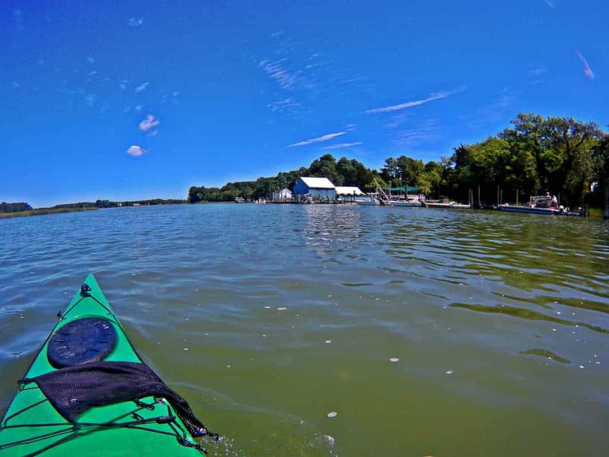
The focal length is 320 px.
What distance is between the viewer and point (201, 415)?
9.13ft

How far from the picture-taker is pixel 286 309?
17.3 feet

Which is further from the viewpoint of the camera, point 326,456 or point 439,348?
point 439,348

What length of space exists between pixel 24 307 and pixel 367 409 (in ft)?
21.5

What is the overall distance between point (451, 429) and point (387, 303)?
114 inches

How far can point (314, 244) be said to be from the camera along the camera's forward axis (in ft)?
40.3

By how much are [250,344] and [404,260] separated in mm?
5960

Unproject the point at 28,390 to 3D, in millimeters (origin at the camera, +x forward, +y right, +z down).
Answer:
(2271, -1978, 1163)

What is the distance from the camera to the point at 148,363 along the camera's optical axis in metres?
3.71

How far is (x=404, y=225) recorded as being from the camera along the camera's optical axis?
20797 mm

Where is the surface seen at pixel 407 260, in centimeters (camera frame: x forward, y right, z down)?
(898, 291, 90)

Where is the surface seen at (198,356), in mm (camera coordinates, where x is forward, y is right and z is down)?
(3848, -1290, 1550)

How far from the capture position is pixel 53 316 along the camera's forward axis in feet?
17.6

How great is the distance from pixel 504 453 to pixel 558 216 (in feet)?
114

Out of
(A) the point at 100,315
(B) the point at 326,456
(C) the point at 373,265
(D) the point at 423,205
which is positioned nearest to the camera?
(B) the point at 326,456

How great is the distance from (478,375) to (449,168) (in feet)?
222

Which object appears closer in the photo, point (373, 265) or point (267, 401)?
point (267, 401)

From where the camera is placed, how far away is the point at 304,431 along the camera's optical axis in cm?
261

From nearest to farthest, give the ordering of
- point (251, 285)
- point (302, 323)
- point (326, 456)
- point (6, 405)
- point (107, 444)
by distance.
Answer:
1. point (107, 444)
2. point (326, 456)
3. point (6, 405)
4. point (302, 323)
5. point (251, 285)

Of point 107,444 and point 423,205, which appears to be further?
point 423,205

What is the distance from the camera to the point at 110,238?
16.6 m

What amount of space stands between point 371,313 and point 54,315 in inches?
212

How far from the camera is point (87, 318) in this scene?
3.48 meters
